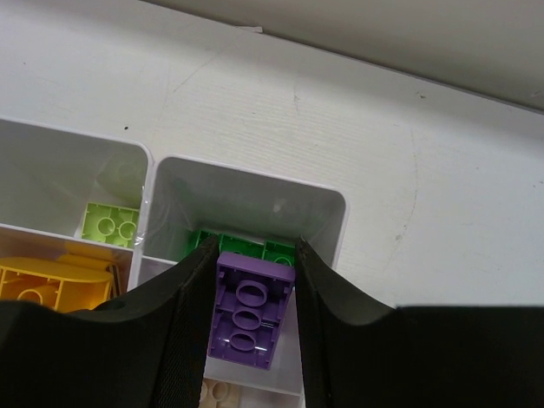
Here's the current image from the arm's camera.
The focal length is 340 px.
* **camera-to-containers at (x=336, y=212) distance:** 17 centimeters.
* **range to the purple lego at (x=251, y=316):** 14 centimeters.
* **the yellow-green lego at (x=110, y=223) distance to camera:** 24 centimeters.
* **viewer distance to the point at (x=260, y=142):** 32 centimeters.
